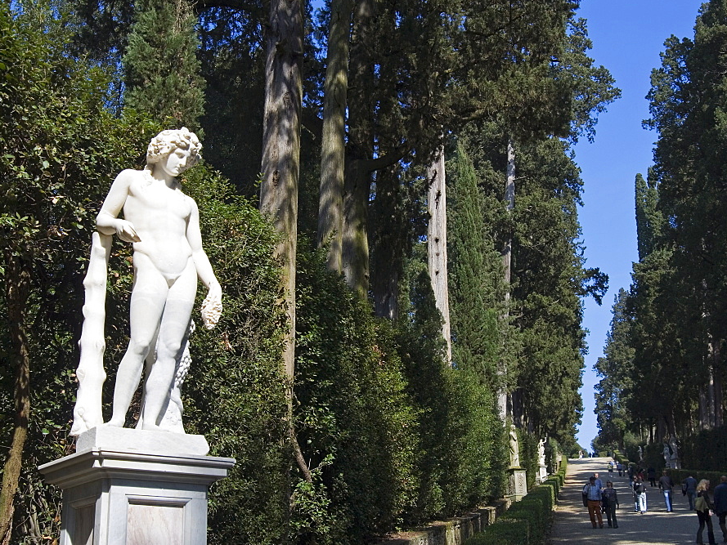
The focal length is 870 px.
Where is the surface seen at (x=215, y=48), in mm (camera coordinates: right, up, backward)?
(-3037, 4599, -17898)

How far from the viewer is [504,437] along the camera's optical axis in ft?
95.8

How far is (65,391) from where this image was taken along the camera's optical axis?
26.1 ft

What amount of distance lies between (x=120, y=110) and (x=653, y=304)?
3793cm

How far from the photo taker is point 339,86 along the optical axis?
1347 centimetres

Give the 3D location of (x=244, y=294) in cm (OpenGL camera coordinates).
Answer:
(-128, -24, -932)

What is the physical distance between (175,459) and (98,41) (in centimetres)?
1268

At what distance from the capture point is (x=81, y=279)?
26.2 feet

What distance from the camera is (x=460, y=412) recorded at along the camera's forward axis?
1914cm

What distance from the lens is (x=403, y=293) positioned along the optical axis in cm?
2762

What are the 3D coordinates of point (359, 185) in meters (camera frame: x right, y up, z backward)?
(-0.07, 1.59, -15.81)

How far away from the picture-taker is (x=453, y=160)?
107 feet

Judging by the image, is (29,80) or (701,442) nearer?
(29,80)

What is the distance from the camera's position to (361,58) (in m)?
15.7

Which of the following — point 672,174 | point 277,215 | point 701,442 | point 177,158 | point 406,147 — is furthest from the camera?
point 701,442

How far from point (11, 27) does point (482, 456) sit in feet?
58.1

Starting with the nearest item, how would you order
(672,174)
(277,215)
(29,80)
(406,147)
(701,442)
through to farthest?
1. (29,80)
2. (277,215)
3. (406,147)
4. (672,174)
5. (701,442)

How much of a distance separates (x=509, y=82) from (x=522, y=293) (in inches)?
1022

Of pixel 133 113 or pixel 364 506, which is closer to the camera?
pixel 133 113

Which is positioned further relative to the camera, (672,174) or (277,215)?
(672,174)

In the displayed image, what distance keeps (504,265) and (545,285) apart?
2.37 m

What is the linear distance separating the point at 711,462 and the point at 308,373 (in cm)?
3669

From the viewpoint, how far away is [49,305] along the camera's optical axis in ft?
25.7
